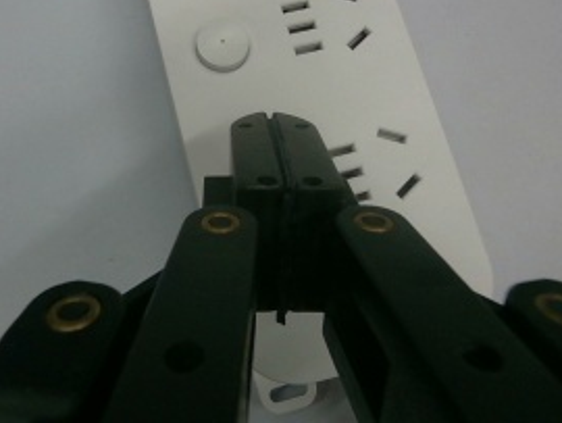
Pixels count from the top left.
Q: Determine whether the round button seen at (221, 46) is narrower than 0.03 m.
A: yes
